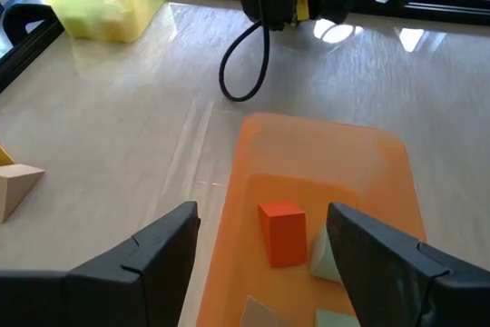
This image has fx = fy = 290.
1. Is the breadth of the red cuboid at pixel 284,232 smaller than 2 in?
Yes
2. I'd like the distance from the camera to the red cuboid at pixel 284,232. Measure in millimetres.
Estimated at 225 mm.
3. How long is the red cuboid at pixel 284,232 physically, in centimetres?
I'd say 5.0 cm.
